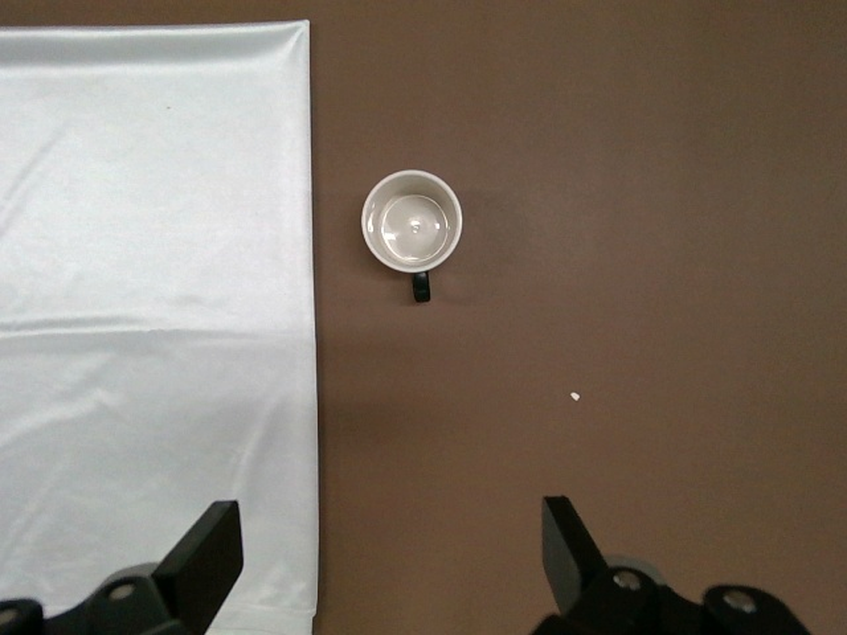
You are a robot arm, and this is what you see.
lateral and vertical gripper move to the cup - Right: 0 centimeters, then up: 13 centimeters.
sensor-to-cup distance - 56 centimeters.
